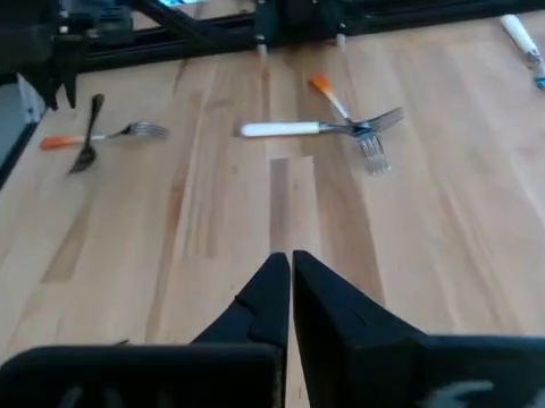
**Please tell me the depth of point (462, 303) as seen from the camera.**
27.4 cm

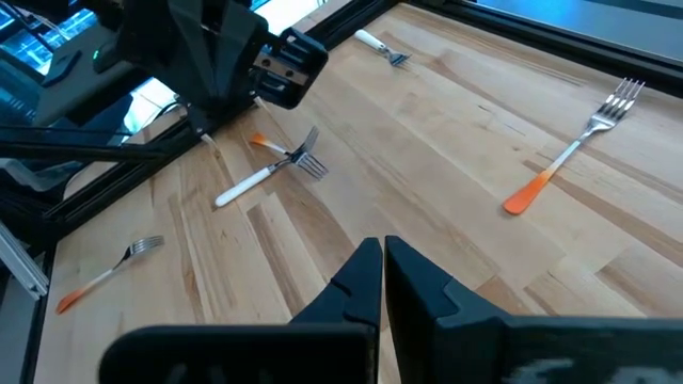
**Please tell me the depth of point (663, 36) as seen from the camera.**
144.2 cm

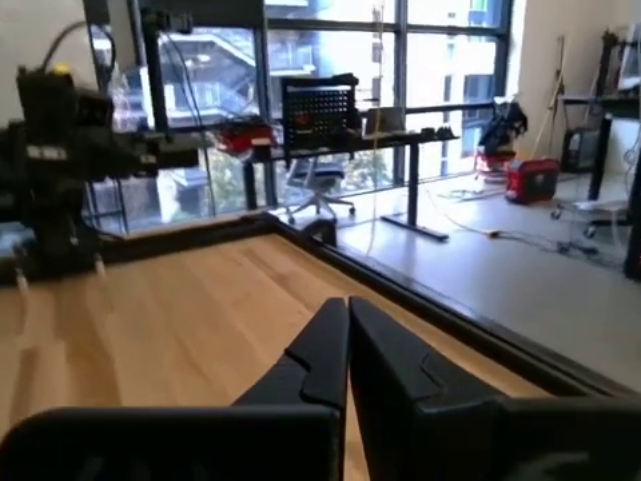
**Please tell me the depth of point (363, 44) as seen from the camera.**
410.4 cm

